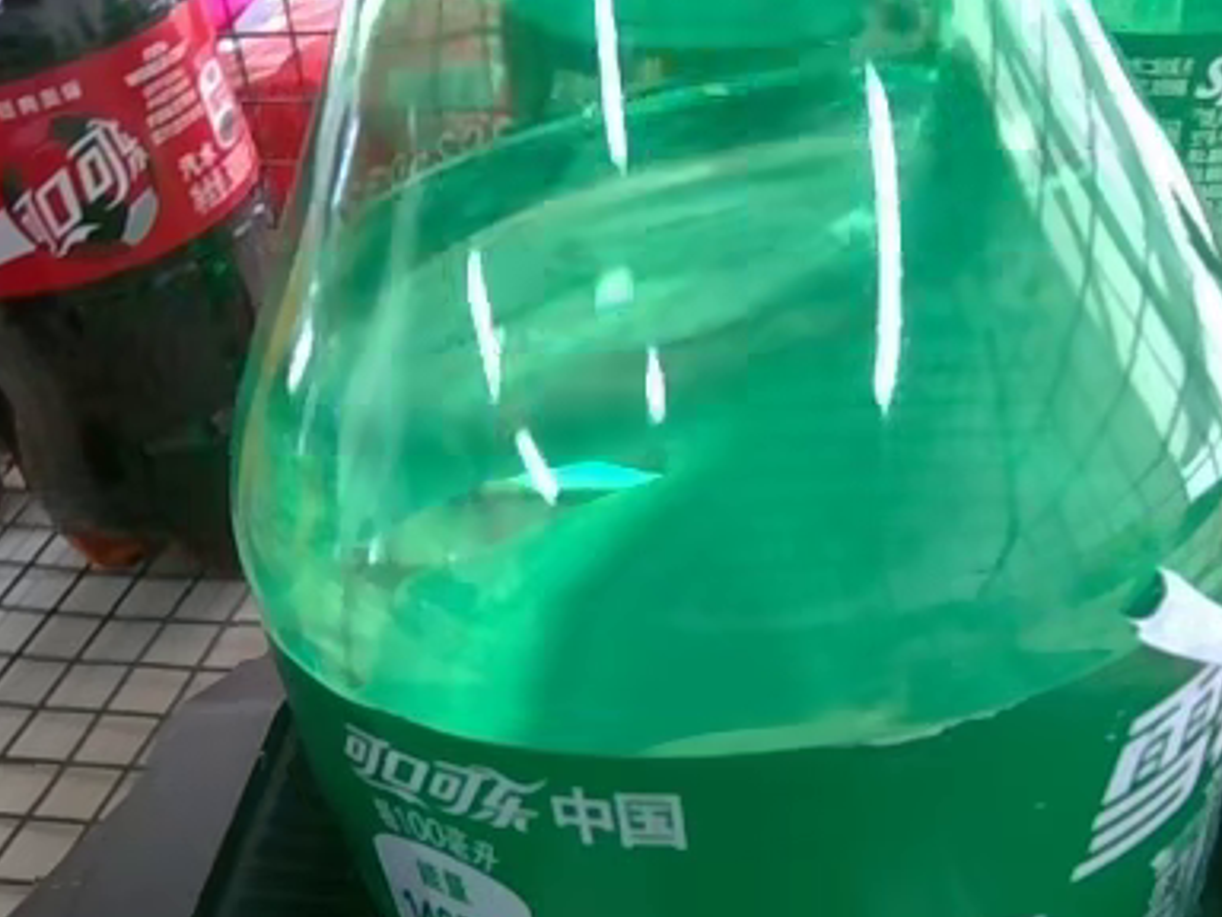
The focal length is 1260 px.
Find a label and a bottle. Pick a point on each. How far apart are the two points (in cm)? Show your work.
Label: pixel (68, 176), depth: about 19.1 cm
Bottle: pixel (704, 896), depth: about 5.9 cm
Offset in the image plane: about 12.0 cm
Depth offset = 19.1 - 5.9 = 13.2 cm
Total distance = sqrt(offset in the image plane^2 + depth offset^2) = sqrt(12.0^2 + 13.2^2) = 17.8 cm
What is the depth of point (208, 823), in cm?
6.8
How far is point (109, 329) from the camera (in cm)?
21.0
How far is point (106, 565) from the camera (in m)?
0.259
